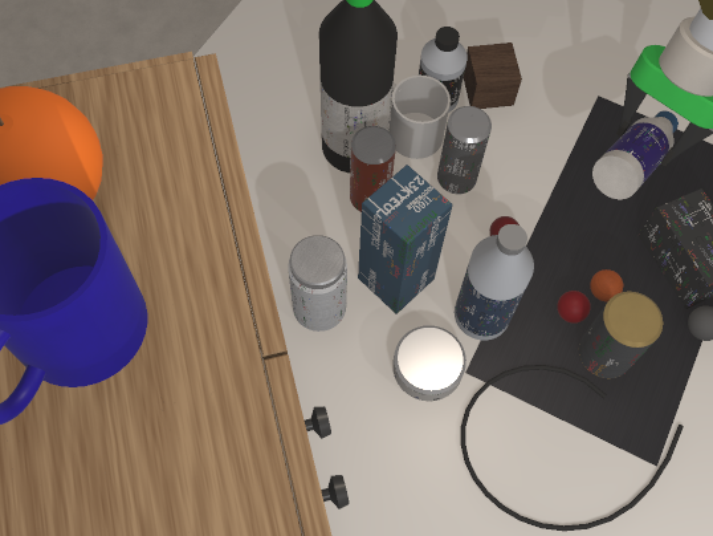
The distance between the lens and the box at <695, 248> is 1075 mm.
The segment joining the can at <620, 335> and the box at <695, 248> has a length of 178 mm.
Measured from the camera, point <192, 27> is 2299 mm away.
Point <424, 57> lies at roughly 1160 mm from the camera.
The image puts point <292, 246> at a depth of 1153 mm.
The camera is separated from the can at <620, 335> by 982 mm.
